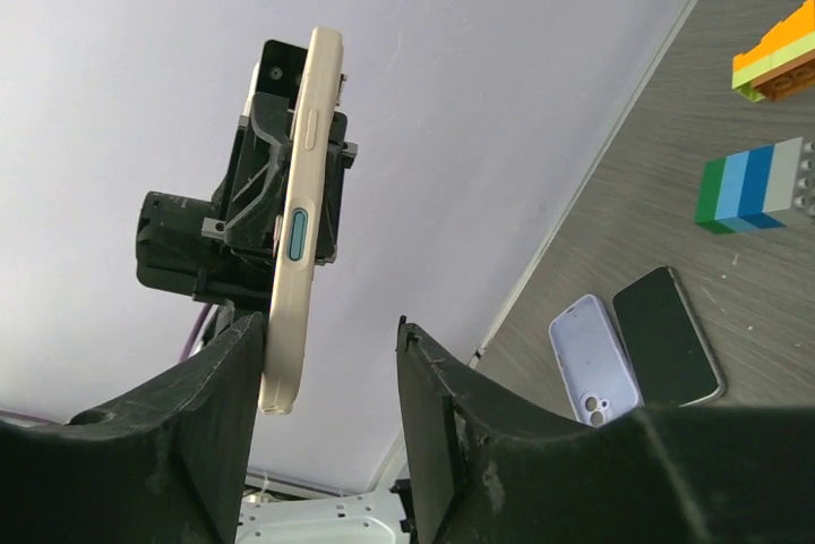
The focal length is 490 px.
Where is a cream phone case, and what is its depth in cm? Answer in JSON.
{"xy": [323, 62], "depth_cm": 18.4}
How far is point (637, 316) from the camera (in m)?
0.505
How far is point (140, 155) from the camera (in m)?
0.642
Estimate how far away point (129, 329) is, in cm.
73.2
